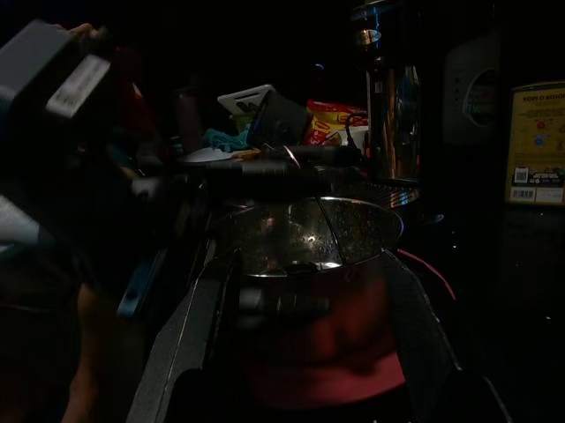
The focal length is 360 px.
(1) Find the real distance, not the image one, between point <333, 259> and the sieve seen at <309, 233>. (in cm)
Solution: It's about 3.0 centimeters.
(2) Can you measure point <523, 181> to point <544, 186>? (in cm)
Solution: Straight line: 2.1 centimeters.
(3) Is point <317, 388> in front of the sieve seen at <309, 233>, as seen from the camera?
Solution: yes
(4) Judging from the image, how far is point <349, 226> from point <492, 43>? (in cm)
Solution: approx 28.6 centimeters
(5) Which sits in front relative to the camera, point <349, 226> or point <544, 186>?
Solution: It's point <349, 226>.
